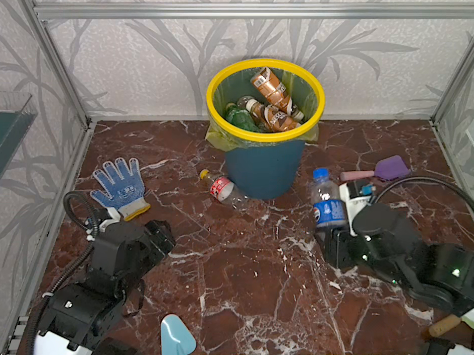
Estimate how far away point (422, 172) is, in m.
1.099
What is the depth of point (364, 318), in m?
0.835
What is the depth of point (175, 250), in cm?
94.1
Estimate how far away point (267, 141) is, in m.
0.797
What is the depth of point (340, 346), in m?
0.801
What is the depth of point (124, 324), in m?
0.829
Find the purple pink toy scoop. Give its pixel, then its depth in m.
(391, 167), 1.106 m
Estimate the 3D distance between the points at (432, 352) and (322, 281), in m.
0.274
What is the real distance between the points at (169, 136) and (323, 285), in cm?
65.7
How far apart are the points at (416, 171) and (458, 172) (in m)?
0.167
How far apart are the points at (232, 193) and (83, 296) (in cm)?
57.2
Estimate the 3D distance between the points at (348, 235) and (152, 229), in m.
0.348
